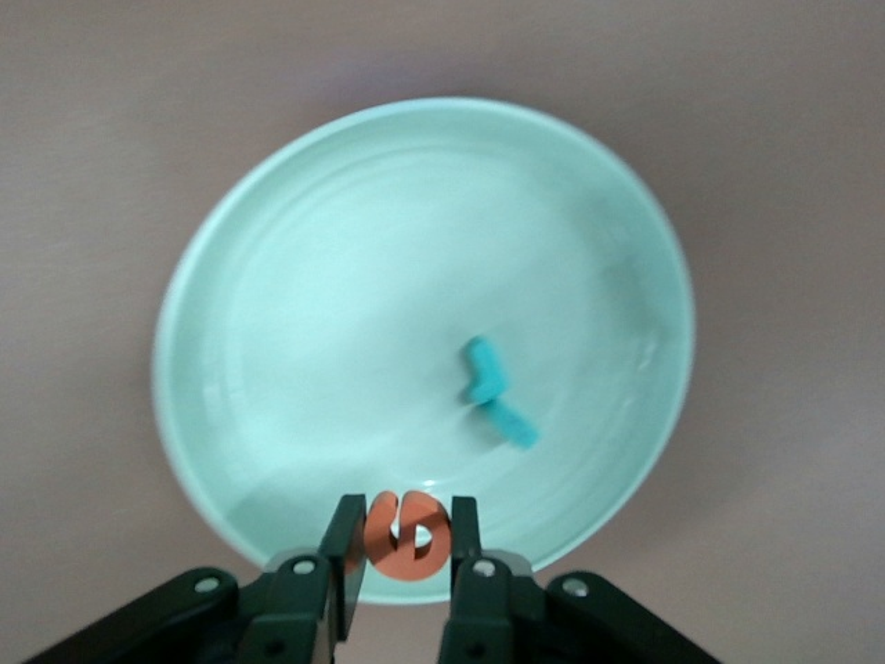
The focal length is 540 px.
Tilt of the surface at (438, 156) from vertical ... 60 deg
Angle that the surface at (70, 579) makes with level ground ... 0 deg
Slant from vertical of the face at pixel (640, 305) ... 55 deg
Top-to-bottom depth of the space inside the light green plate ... 23 millimetres
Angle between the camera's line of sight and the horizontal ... 68 deg
